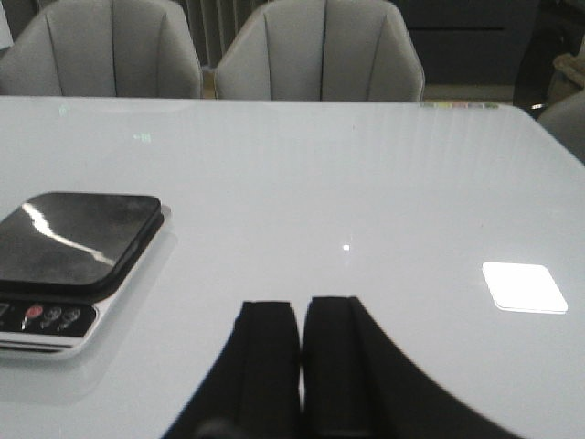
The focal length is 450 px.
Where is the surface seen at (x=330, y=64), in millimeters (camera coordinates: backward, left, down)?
(-1099, -99, -351)

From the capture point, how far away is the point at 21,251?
0.378 metres

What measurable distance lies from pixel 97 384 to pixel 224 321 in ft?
0.321

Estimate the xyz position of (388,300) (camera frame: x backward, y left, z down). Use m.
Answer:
(-0.378, -0.082, 0.077)

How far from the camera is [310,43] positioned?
1.095 meters

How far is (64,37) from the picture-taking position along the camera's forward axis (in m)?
1.106

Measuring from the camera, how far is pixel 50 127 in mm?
750

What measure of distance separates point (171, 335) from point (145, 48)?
94.4 centimetres

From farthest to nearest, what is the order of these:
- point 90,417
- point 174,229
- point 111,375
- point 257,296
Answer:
1. point 174,229
2. point 257,296
3. point 111,375
4. point 90,417

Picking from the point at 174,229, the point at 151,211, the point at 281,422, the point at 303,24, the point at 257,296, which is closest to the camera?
the point at 281,422

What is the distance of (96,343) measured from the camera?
0.340 m

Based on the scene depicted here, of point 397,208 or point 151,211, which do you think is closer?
point 151,211

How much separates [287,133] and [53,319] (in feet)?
1.504

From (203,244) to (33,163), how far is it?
1.103ft

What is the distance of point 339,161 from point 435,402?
55.2cm

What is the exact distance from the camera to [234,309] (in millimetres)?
370

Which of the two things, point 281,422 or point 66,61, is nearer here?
point 281,422

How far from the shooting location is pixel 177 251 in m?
0.439

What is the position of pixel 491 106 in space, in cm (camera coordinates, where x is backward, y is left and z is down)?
(-79.6, -35.3, -17.9)

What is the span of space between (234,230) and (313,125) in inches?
12.73

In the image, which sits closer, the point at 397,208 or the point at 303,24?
the point at 397,208

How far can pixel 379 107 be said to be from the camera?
2.641ft

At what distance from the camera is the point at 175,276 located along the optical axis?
1.332 ft
